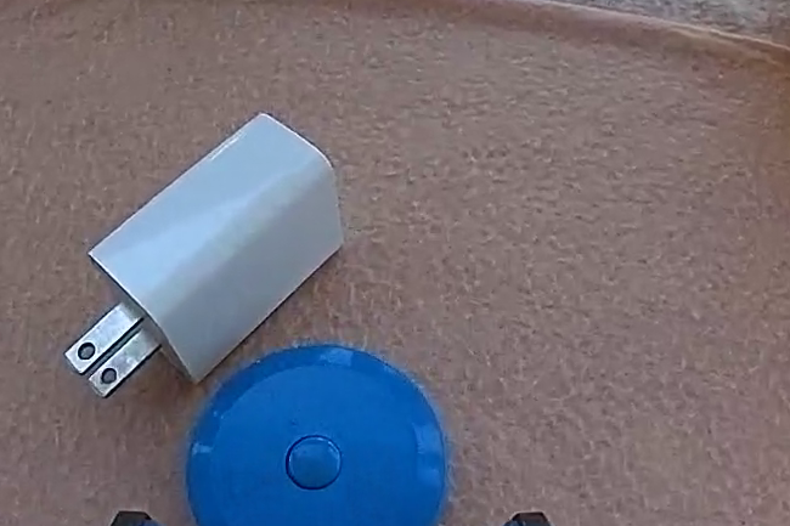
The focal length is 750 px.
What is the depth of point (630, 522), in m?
0.138
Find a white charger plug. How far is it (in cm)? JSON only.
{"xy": [213, 255], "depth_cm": 13.6}
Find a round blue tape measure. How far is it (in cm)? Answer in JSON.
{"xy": [314, 475], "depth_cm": 13.5}
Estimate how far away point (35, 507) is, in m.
0.152
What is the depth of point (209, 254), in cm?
13.6
